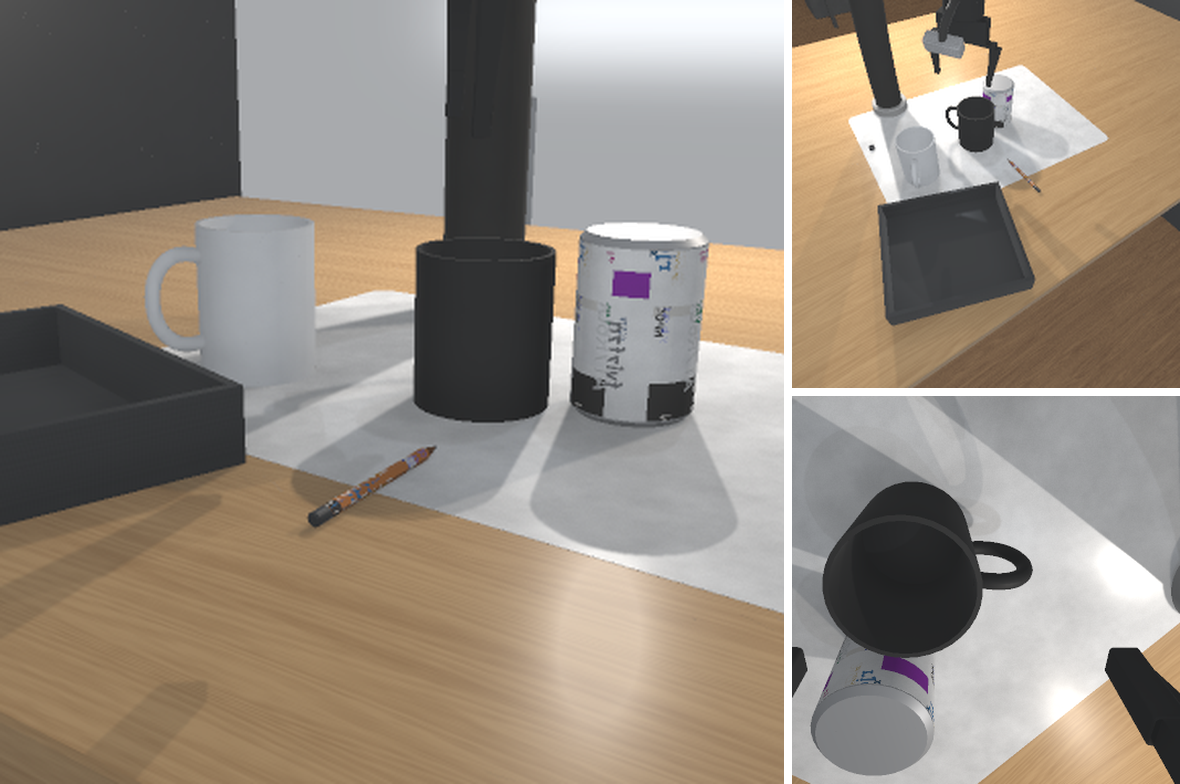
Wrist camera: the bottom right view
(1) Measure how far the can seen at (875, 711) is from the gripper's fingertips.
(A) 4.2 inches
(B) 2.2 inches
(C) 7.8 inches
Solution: (A)
